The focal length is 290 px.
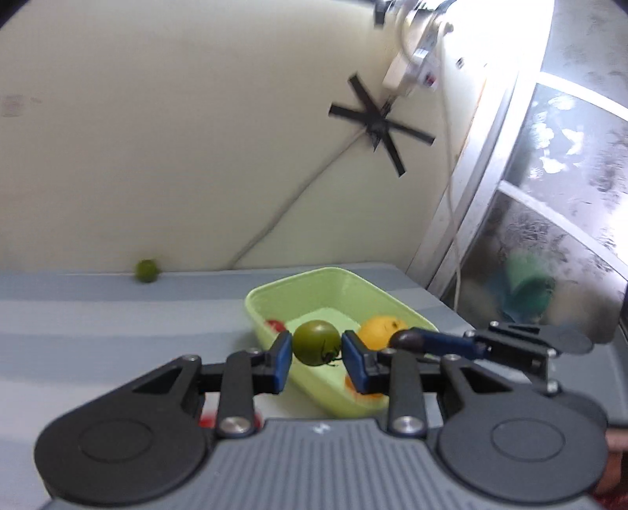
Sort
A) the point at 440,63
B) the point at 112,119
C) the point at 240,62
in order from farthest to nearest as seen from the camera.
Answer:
the point at 440,63
the point at 240,62
the point at 112,119

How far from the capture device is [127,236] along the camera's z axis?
308 millimetres

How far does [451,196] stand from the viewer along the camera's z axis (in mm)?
550

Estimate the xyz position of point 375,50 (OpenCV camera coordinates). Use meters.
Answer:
(0.079, -0.312, 0.325)

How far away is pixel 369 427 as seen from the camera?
0.06 metres

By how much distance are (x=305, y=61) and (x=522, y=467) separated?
401mm

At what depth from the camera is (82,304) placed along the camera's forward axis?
246 millimetres

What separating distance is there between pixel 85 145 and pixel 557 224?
29.12 inches

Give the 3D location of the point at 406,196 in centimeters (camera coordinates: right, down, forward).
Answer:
(16.4, -13.9, 52.8)

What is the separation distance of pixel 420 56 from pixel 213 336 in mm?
420

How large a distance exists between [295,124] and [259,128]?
5.0 cm

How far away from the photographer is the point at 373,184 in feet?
1.54

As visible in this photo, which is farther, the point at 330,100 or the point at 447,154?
the point at 447,154

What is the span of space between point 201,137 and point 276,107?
99 millimetres

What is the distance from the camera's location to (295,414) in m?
0.23

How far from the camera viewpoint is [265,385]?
100 millimetres

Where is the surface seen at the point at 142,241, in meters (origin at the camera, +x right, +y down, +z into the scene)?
(-0.227, -0.036, 0.324)

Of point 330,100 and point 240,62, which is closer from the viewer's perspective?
point 240,62

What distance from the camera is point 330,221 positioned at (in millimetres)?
470

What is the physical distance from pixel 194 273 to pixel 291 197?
0.17 meters

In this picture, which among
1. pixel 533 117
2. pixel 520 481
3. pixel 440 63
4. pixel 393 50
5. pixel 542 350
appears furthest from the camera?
pixel 533 117

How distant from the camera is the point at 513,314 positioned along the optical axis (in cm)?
51.5

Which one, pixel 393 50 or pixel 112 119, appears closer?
pixel 112 119
